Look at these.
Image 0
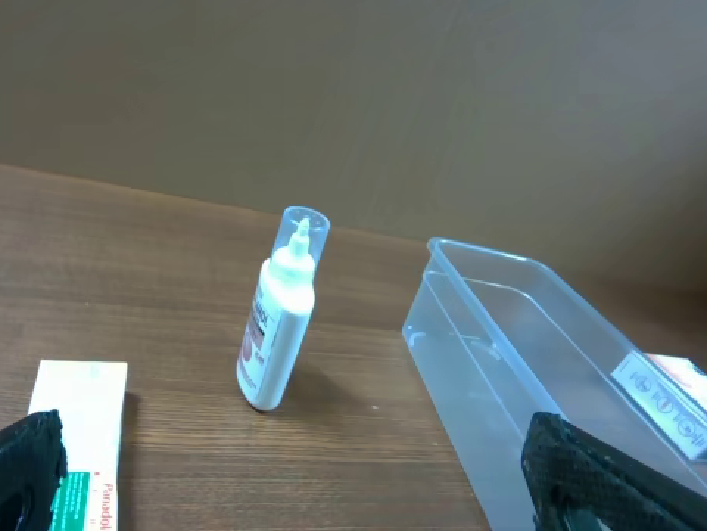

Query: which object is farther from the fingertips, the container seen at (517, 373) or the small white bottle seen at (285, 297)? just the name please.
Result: The container.
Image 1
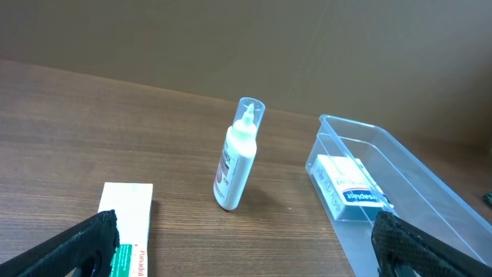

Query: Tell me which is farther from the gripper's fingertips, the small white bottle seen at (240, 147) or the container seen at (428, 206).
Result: The container.
